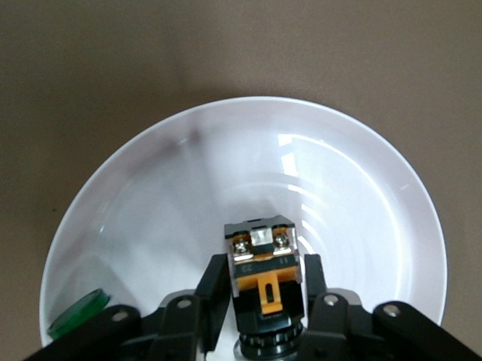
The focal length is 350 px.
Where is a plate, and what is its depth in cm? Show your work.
Position in the image: (140, 233)
Opposite edges: (60, 225), (433, 205)
Span in the image = sqrt((433 - 60)^2 + (225 - 205)^2) = 374 px
Physical span: about 16.3 cm
Distance = focal length * physical span / span in the image = 350 * 16.3 / 374 = 15.3 cm
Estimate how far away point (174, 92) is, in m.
0.157
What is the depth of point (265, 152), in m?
0.159
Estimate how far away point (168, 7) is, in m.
0.153
